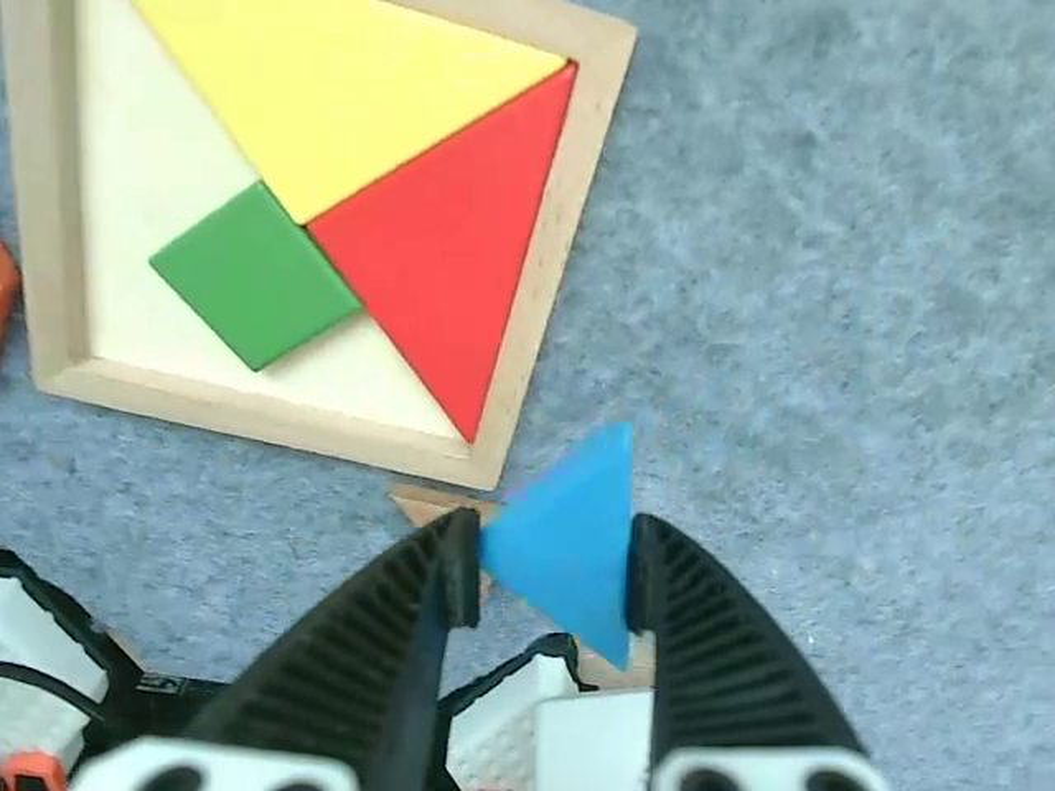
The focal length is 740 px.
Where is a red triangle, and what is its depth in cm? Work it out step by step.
Pixel: (426, 246)
Edge pixels: (342, 202), (525, 254)
Size in the image = sqrt((525 - 342)**2 + (254 - 202)**2) = 190 px
Physical size ~ 4.1 cm
Depth = focal length * physical size / size in the image = 740 * 4.1 / 190 = 16.0 cm
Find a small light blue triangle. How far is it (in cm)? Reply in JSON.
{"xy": [539, 526], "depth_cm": 12.1}
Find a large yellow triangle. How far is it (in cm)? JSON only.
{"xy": [332, 91], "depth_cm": 14.9}
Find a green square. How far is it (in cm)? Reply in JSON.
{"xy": [248, 267], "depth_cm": 16.8}
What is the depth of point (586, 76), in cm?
14.8
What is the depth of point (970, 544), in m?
0.223
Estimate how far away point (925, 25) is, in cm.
15.1
